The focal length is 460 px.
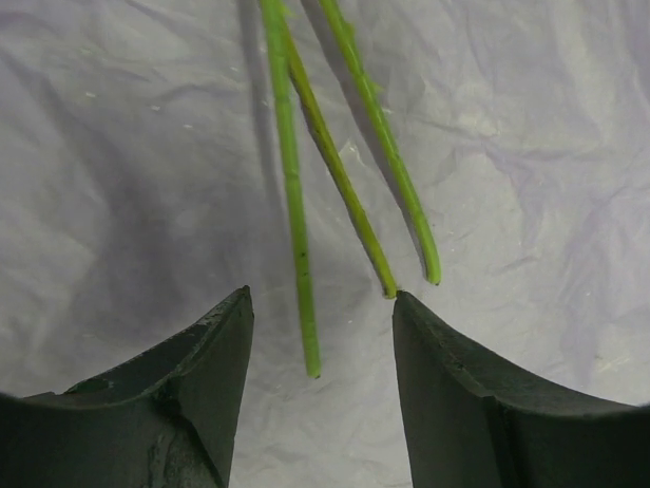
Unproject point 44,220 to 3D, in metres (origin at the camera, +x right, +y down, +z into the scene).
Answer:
(-0.076, -0.006, 0.122)

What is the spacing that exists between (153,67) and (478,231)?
4.72 inches

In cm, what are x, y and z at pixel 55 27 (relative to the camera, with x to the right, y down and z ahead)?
(-7.0, -5.6, 11.8)

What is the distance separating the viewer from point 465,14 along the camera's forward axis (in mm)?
142

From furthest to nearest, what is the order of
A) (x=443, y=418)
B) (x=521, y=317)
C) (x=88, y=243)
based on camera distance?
(x=521, y=317), (x=88, y=243), (x=443, y=418)

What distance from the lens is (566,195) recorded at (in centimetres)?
16.9

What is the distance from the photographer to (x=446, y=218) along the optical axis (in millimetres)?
162

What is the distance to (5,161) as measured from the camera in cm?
11.7

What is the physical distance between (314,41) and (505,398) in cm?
11.2

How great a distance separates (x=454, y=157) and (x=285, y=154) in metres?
0.06

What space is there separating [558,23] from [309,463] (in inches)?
7.07

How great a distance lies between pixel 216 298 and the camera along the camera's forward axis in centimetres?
15.0

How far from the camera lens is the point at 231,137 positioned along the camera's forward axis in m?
0.14

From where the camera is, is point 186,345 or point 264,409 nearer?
point 186,345

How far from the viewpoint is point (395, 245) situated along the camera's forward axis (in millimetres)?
162

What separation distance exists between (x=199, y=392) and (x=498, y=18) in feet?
0.46

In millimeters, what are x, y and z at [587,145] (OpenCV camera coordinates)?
(95, -36, 164)

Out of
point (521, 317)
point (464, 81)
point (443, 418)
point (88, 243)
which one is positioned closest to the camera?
point (443, 418)

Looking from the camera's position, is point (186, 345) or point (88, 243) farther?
point (88, 243)

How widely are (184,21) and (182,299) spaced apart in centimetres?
8.2

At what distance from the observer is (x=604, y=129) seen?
0.16 metres

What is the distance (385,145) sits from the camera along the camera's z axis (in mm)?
149

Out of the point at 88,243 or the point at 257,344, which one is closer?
the point at 88,243
